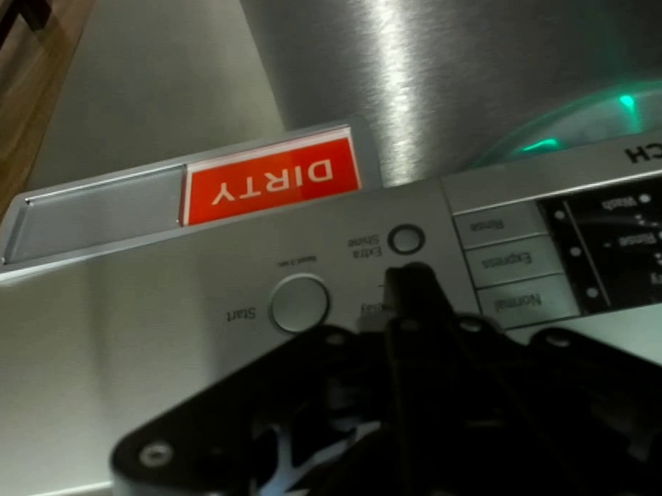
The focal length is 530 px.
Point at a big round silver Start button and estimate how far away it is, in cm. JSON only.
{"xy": [300, 304], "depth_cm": 18.6}
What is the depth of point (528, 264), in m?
0.176
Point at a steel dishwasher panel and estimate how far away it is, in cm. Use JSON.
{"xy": [135, 375], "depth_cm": 18.7}
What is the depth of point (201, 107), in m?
0.292
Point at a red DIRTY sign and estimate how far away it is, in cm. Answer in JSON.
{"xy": [271, 180], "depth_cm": 23.6}
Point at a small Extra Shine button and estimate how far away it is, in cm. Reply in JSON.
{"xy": [405, 240], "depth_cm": 19.0}
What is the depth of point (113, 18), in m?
0.386
